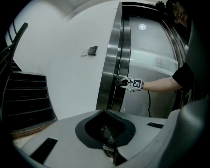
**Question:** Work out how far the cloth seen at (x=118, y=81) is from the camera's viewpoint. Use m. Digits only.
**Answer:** 0.381

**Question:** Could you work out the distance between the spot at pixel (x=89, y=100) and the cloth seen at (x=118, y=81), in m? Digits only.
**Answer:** 0.272

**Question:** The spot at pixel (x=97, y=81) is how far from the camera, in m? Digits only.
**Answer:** 0.358

